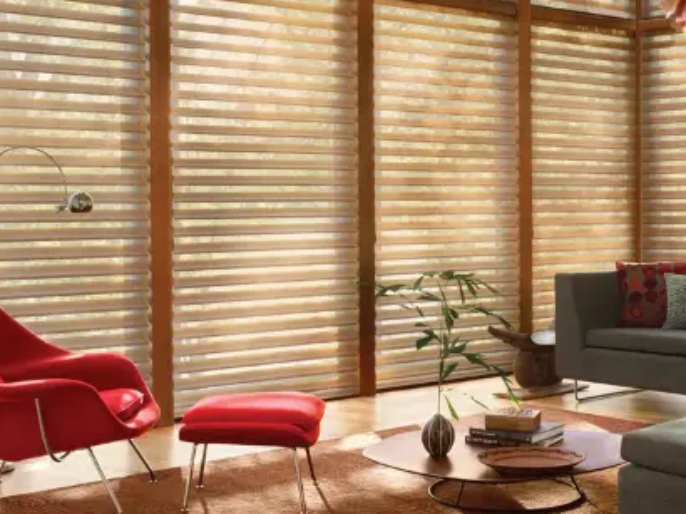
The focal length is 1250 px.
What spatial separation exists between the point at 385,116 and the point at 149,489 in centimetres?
323

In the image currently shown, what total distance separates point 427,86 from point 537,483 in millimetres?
3224

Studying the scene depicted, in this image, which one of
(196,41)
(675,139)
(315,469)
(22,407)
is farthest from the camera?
(675,139)

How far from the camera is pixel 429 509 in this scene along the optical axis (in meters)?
4.98

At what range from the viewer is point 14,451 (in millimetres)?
4854

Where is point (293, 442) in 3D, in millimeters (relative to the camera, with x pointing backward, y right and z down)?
(-4818, -186, 701)

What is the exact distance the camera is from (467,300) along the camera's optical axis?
26.7 feet

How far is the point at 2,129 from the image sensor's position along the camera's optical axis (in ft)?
19.9

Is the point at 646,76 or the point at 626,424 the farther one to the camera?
the point at 646,76

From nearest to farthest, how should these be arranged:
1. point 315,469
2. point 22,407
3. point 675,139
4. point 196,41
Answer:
point 22,407 < point 315,469 < point 196,41 < point 675,139

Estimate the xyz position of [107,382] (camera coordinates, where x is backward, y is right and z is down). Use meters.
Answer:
(-5.44, -1.00, 0.53)

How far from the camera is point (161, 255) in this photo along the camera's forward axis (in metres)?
6.57

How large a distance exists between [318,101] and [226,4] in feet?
2.67

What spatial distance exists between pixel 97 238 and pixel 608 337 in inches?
115

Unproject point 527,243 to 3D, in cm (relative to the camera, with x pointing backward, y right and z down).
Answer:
(-851, 126, -9)

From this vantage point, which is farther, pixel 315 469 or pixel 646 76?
pixel 646 76

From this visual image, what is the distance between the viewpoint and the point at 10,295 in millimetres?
6119

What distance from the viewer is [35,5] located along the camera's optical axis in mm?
6187

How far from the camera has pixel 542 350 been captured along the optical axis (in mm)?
7738

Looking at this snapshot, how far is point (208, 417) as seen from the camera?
4889 mm

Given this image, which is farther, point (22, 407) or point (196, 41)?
point (196, 41)

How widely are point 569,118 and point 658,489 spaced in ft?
16.7

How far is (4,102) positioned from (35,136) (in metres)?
0.23
